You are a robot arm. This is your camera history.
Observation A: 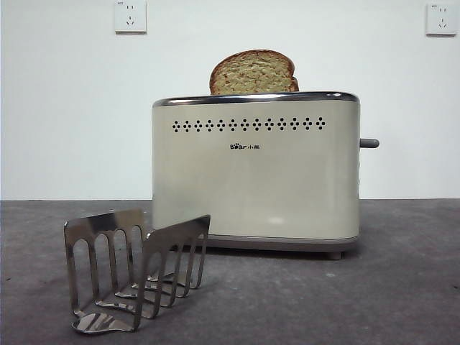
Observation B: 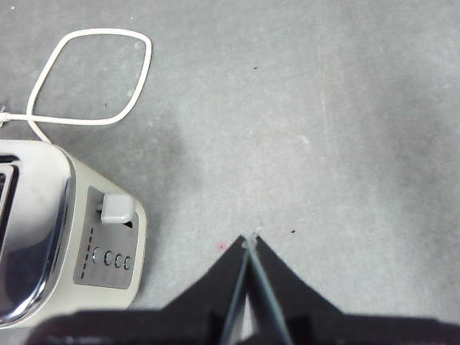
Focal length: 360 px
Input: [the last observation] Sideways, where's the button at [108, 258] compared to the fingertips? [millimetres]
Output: left: 139
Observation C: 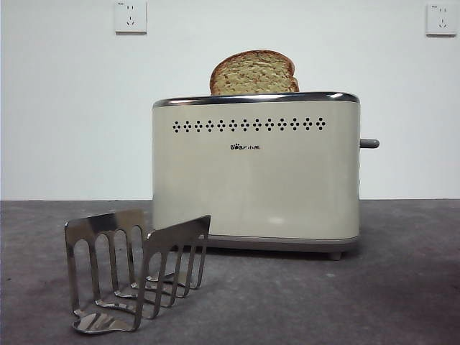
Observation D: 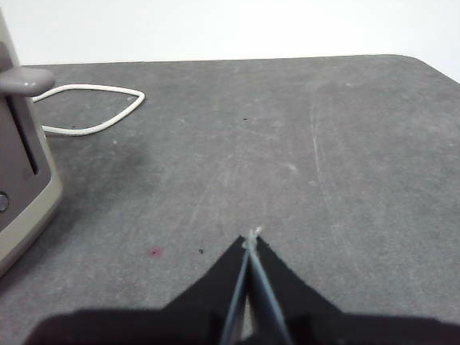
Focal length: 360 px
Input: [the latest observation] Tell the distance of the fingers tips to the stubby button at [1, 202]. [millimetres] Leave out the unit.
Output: 200
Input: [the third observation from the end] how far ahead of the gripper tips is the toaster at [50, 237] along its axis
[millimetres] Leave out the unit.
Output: 125
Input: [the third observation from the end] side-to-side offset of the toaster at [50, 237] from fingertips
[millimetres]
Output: left: 157
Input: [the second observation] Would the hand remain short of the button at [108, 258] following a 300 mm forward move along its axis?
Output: No
